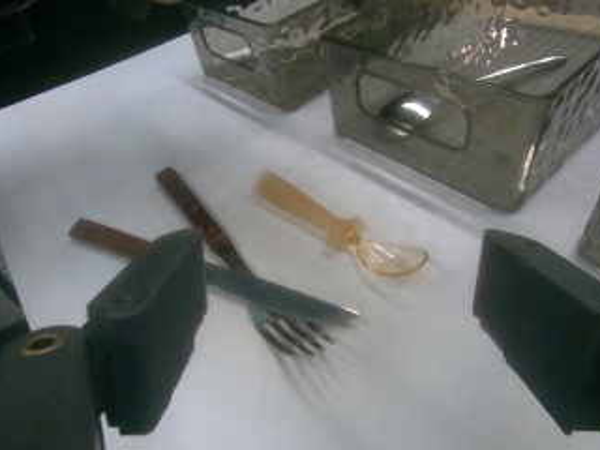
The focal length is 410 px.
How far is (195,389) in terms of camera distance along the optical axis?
0.194m

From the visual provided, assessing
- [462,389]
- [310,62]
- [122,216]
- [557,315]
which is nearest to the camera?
[557,315]

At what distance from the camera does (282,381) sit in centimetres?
19.0

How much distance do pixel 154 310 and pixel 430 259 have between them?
18.3cm

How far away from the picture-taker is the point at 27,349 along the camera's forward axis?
0.201 feet

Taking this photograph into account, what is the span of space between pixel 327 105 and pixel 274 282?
7.43 inches

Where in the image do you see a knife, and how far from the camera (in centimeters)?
[216, 280], 23.1 centimeters

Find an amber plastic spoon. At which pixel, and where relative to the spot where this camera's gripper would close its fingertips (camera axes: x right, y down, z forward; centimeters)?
(338, 227), offset (1.3, -0.5, 13.5)

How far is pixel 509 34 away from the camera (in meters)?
0.394

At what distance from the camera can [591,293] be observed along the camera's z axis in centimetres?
6.9

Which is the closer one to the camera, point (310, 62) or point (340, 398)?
point (340, 398)

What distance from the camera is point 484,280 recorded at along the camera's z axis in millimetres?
96

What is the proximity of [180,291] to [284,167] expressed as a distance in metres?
0.230

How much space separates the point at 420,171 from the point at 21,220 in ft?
0.971

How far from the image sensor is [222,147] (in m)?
0.336

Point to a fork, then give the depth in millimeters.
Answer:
(229, 252), 247 millimeters

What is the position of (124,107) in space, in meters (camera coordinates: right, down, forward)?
(-0.178, -0.119, 0.413)

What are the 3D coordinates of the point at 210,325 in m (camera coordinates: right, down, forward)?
(-0.047, 0.053, 0.217)

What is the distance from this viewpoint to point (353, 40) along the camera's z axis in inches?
11.55
